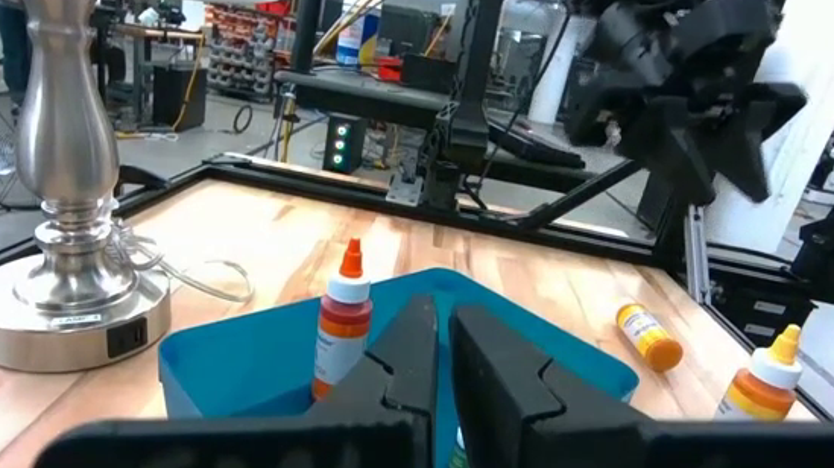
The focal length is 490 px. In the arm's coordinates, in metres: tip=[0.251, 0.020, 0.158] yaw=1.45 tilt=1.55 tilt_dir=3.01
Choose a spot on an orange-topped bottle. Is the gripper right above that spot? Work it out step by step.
Orange-topped bottle: at (344, 322)
Where the gripper would land: below the image
Gap right in the image ≈ -0.028 m
Gap up in the image ≈ 0.188 m
Image right, in the arm's axes = (cos(yaw), sin(yaw)) = (cos(1.45), sin(1.45)) = (0.121, 0.993)
Image up, in the arm's axes = (-sin(yaw), cos(yaw)) = (-0.993, 0.121)
Move = gap right * image right + gap up * image up = -0.028 * (0.121, 0.993) + 0.188 * (-0.993, 0.121) = (-0.190, -0.005) m
Target = tip + move = (0.251, 0.020) + (-0.190, -0.005) = (0.061, 0.015) m
Distance to move = sqrt((-0.190)^2 + (-0.005)^2) = 0.190 m
Lined up (within 0.02 m)? 0.190 >= 0.02, so no
